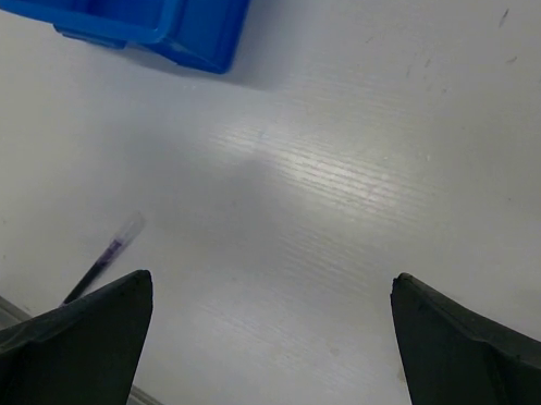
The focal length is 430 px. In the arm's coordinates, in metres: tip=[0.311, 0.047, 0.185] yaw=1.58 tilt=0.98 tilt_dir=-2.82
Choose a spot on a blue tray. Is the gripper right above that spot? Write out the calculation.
Blue tray: at (182, 12)
Going straight down, the gripper lands at: (379, 262)
Error right in the picture ≈ -0.114 m
Error up in the picture ≈ 0.169 m
Picture right, in the arm's axes = (cos(yaw), sin(yaw)) = (cos(1.58), sin(1.58)) = (-0.009, 1.000)
Picture up, in the arm's axes = (-sin(yaw), cos(yaw)) = (-1.000, -0.009)
Move = error right * picture right + error up * picture up = -0.114 * (-0.009, 1.000) + 0.169 * (-1.000, -0.009) = (-0.168, -0.116) m
Target = tip + move = (0.311, 0.047) + (-0.168, -0.116) = (0.143, -0.069) m
Length of the move = sqrt((-0.168)^2 + (-0.116)^2) = 0.204 m
Lined up (within 0.02 m)? 0.204 >= 0.02, so no
